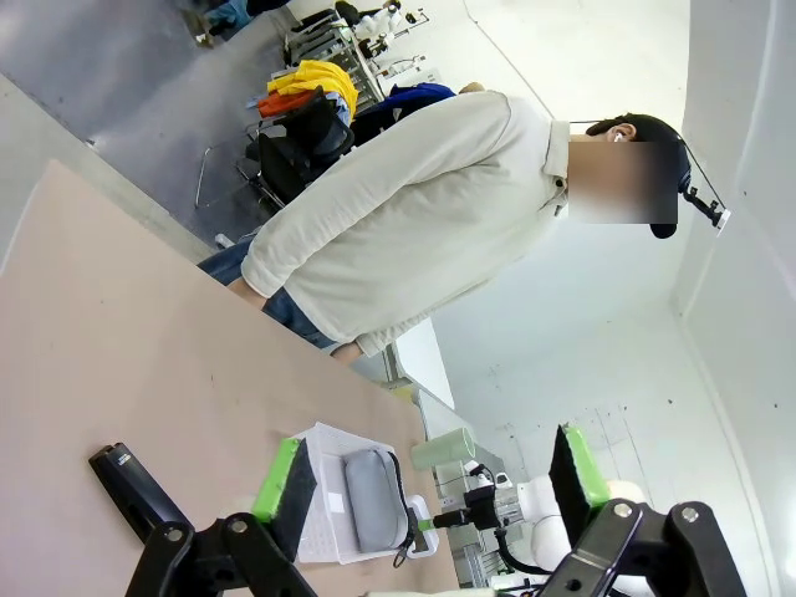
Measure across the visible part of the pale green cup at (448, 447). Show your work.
Real span ≈ 16.9 cm
Opposite edges: (410, 455), (473, 442)
Span in pixels = √((473 - 410)² + (455 - 442)²) = 64 px
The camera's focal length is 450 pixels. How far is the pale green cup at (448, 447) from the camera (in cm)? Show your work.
Depth = focal length × real span / span in pixels = 450 × 16.9 / 64 = 118.8 cm
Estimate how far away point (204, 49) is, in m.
2.427
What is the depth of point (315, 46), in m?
3.253
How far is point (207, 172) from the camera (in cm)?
209.9
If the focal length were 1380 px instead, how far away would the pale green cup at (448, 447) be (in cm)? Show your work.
Depth = focal length × real span / span in pixels = 1380 × 16.9 / 64 = 364.4 cm
